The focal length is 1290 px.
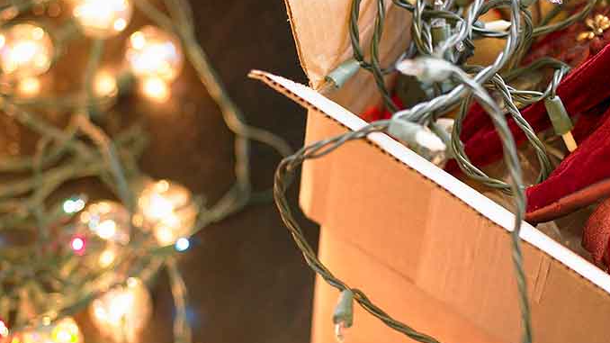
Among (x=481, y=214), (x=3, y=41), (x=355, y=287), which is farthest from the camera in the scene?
(x=3, y=41)

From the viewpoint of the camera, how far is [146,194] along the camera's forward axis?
46.8 inches

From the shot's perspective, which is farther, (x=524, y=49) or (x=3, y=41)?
(x=3, y=41)

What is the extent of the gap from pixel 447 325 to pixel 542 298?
150mm

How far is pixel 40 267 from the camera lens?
1.15 meters

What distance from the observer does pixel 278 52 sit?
4.36ft

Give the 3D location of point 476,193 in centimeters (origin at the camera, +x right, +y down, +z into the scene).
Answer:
(11, 1, 82)

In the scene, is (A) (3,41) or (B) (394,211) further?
(A) (3,41)

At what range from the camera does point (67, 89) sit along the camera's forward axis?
130 centimetres

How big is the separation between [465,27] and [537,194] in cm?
13

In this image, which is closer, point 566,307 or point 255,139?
point 566,307

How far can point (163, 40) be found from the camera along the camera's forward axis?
49.3 inches

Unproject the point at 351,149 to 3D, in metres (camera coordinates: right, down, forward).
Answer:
(0.03, -0.01, 0.86)

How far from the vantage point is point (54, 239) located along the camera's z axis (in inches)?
46.5

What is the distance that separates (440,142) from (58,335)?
440 millimetres

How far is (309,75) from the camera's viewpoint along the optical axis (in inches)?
35.3

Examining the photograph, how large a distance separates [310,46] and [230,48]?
0.47 meters

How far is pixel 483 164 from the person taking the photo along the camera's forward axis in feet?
3.09

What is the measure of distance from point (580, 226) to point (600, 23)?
0.15m

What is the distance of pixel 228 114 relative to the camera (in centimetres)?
127

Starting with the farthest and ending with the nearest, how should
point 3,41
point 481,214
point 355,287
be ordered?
point 3,41
point 355,287
point 481,214

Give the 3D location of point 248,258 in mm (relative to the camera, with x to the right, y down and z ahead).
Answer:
(-53, 82, 1202)

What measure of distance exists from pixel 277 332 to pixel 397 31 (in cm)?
33
